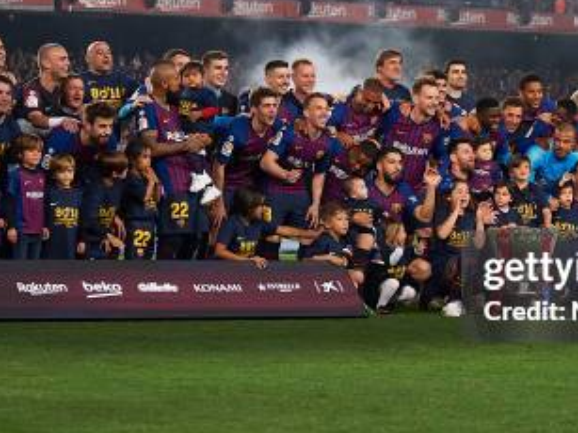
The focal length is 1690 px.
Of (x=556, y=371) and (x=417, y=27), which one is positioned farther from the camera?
(x=417, y=27)

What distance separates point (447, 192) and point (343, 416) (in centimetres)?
658

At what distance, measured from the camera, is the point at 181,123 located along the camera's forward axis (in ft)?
46.2

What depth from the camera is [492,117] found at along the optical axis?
15268 mm

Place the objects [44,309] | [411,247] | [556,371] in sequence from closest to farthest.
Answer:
[556,371], [44,309], [411,247]

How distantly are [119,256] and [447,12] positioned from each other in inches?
1193

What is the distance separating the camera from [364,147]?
14326mm

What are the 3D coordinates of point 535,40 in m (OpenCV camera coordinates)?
(6.82, -4.87, 46.47)

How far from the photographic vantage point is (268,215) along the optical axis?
13854 millimetres

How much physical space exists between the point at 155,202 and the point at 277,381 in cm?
448

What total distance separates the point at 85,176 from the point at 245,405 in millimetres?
5453

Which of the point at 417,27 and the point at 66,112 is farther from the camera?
the point at 417,27

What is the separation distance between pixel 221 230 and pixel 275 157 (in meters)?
0.83

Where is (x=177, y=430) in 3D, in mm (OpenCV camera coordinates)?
(-496, 956, 7641)

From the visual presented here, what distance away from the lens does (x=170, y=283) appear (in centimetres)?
1273

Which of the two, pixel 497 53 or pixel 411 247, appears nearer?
pixel 411 247

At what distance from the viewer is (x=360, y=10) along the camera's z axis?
42.3 m

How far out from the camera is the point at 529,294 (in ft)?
38.2

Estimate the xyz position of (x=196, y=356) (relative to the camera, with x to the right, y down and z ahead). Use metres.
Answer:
(-0.57, 0.87, 10.58)

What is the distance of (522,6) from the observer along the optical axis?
44467 mm

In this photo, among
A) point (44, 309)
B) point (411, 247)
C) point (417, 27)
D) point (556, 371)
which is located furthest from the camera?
point (417, 27)

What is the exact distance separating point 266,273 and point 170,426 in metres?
5.42

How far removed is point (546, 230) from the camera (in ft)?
38.9
